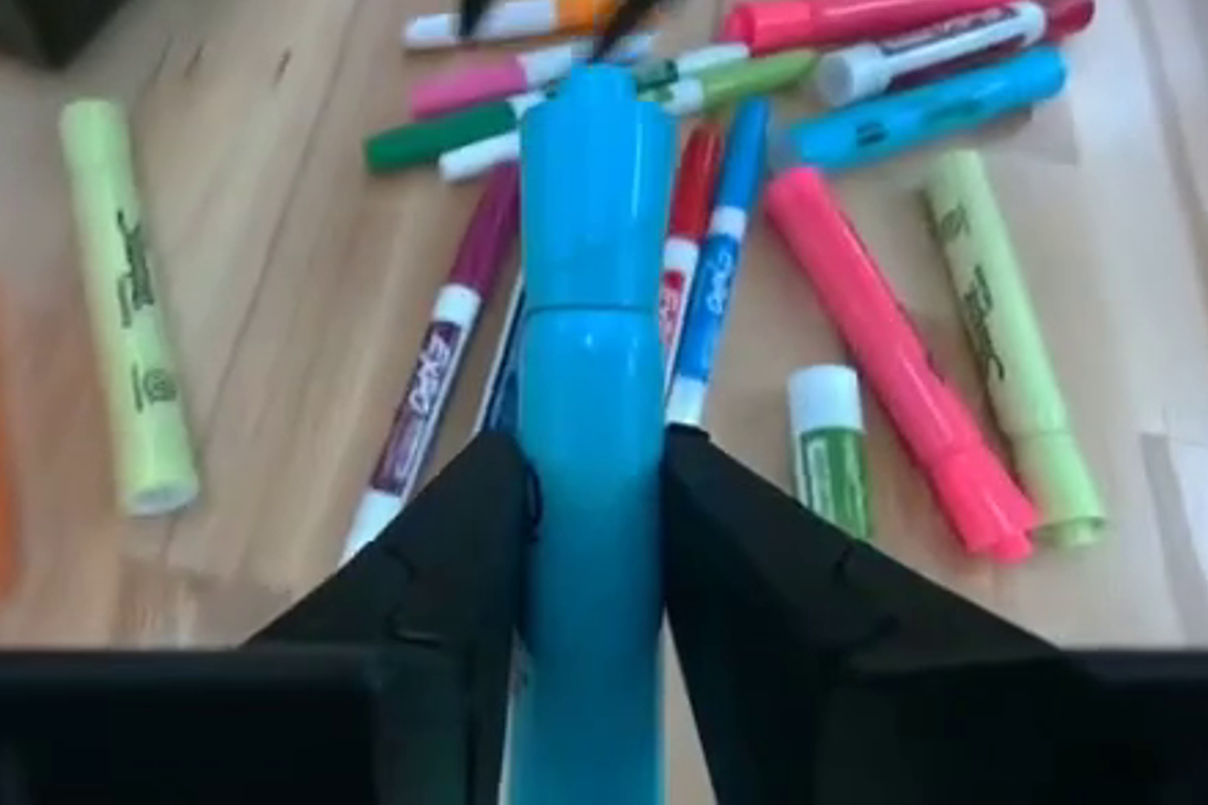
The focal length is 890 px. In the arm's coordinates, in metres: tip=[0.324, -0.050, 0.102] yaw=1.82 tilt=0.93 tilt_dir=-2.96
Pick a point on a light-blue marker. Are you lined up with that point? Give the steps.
Light-blue marker: pixel (594, 311)
Going straight down, the gripper lands at: (593, 474)
Error right in the picture ≈ -0.003 m
Error up in the picture ≈ 0.009 m
Picture right, in the arm's axes = (cos(yaw), sin(yaw)) = (cos(1.82), sin(1.82)) = (-0.247, 0.969)
Picture up, in the arm's axes = (-sin(yaw), cos(yaw)) = (-0.969, -0.247)
Move = error right * picture right + error up * picture up = -0.003 * (-0.247, 0.969) + 0.009 * (-0.969, -0.247) = (-0.008, -0.005) m
Goal = tip + move = (0.324, -0.050) + (-0.008, -0.005) = (0.316, -0.055) m
Distance to move = sqrt((-0.008)^2 + (-0.005)^2) = 0.009 m
Lined up (within 0.02 m)? 0.009 < 0.02, so yes
